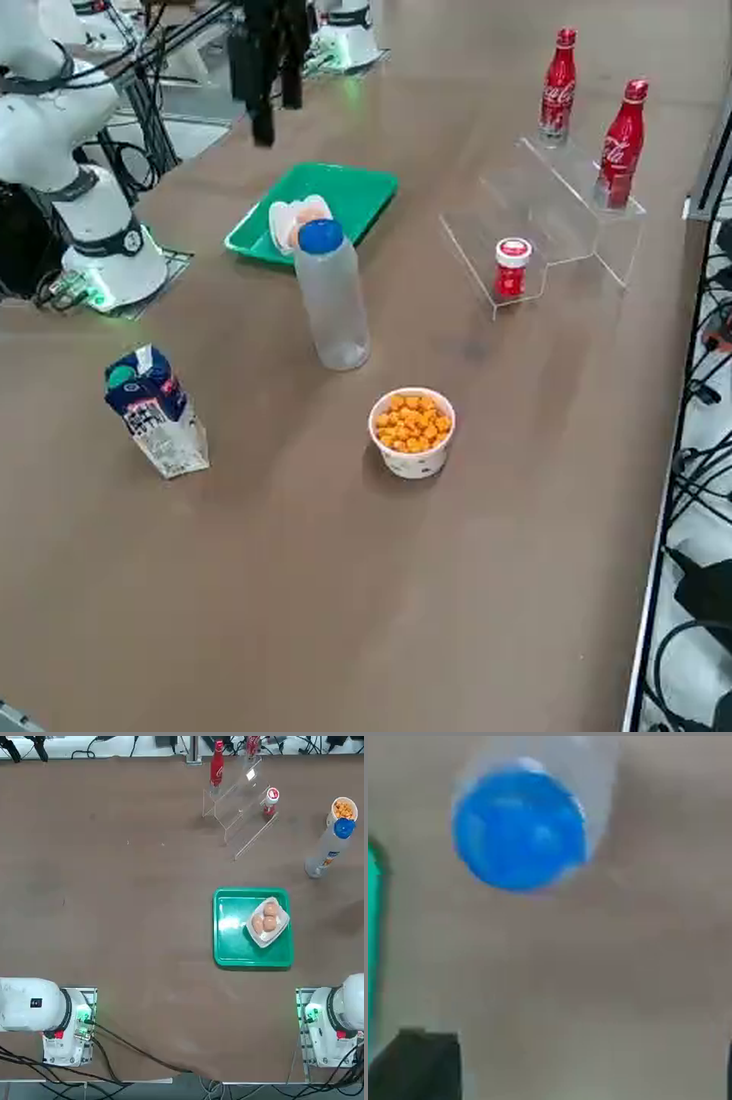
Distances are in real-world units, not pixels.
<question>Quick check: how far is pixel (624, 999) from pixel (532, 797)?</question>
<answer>358 millimetres.</answer>
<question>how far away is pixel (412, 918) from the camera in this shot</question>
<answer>620 millimetres.</answer>
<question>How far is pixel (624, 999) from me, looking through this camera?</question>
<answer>627 millimetres.</answer>
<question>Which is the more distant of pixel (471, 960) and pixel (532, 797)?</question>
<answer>Pixel (471, 960).</answer>
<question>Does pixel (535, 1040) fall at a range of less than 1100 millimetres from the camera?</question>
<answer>Yes.</answer>
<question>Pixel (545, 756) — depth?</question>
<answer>333 millimetres.</answer>
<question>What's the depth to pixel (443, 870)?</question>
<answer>596 millimetres.</answer>
